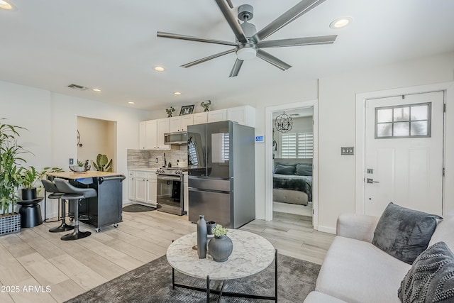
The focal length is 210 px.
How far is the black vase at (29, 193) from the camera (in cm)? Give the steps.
Edges: (21, 194), (36, 194)
Real size: about 26.6 cm
Size in the image = 36 - 21 = 15 px
Distance from the camera = focal length * real size / size in the image = 210 * 26.6 / 15 = 372.4 cm
